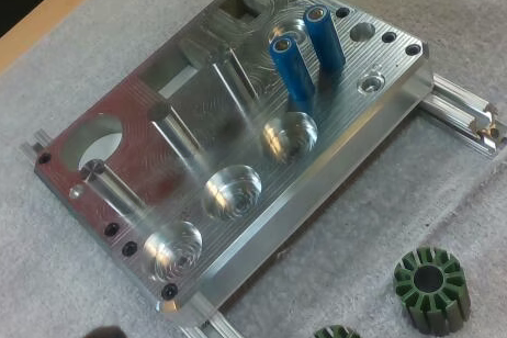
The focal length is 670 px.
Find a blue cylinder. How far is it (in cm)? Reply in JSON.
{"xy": [322, 31], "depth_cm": 41.0}
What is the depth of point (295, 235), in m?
0.442
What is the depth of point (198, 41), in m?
0.491
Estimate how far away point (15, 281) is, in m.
0.485
